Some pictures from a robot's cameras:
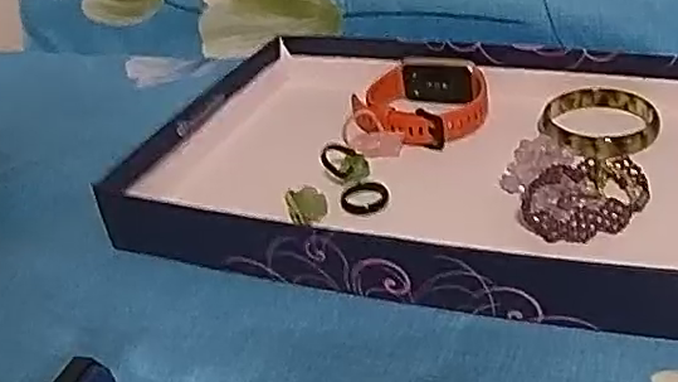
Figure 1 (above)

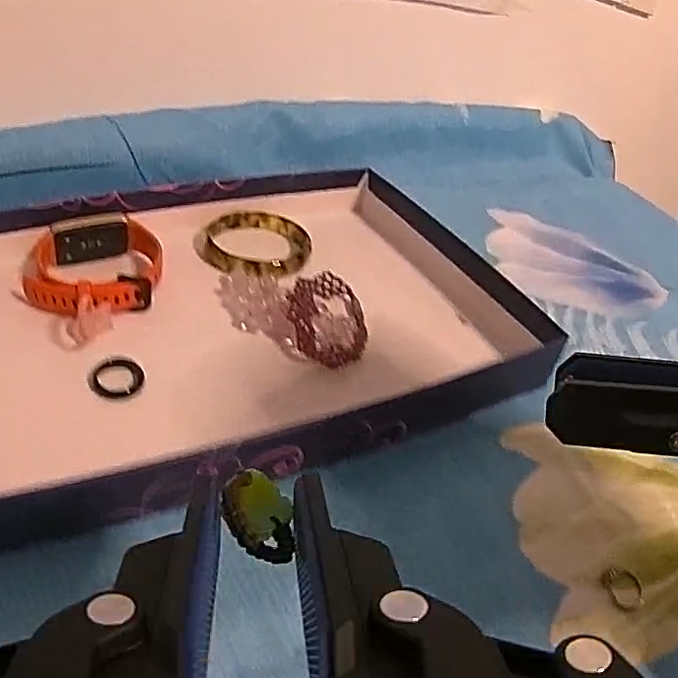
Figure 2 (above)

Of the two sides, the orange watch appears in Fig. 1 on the right.
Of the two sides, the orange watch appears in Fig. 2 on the left.
